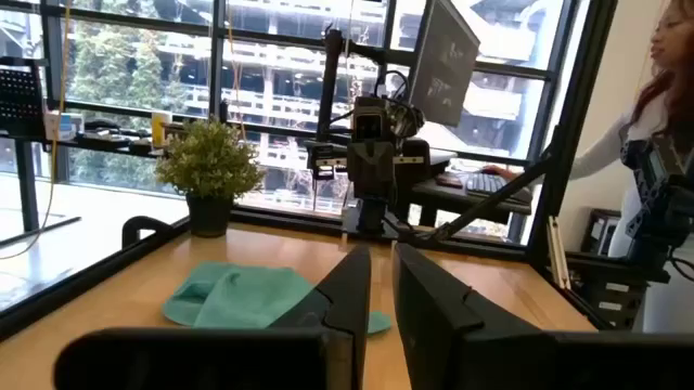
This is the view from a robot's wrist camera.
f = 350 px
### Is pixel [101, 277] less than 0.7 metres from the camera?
Yes.

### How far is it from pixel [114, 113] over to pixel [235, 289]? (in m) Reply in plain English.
From pixel [114, 113] to pixel [235, 289] it is 3.37 metres.

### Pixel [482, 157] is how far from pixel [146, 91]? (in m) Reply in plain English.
Taking depth into account, pixel [146, 91] and pixel [482, 157] are 3.09 metres apart.

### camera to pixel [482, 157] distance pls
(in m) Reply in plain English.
The estimated depth of pixel [482, 157] from the camera is 3.34 metres.

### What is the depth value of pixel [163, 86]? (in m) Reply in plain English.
Pixel [163, 86] appears at a camera distance of 3.02 metres.

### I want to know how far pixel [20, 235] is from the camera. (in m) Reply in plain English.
Pixel [20, 235] sits 2.17 metres from the camera.

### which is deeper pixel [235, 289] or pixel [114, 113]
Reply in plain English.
Of pixel [235, 289] and pixel [114, 113], the one sitting further away is pixel [114, 113].

